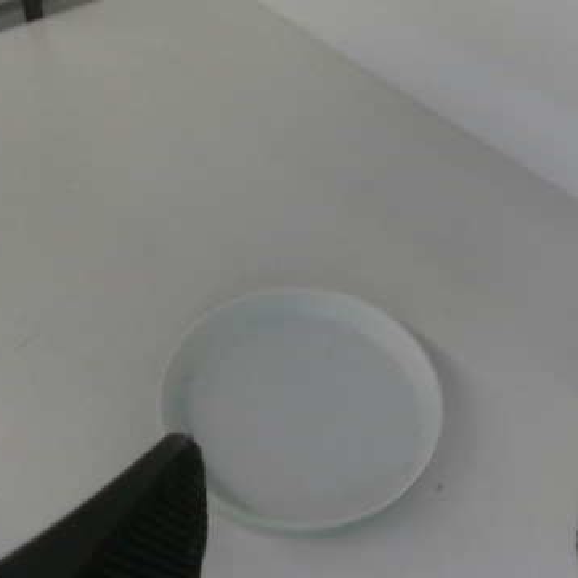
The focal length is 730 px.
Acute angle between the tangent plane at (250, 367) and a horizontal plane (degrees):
1
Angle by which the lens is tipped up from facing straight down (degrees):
41
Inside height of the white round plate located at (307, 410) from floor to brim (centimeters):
1.4
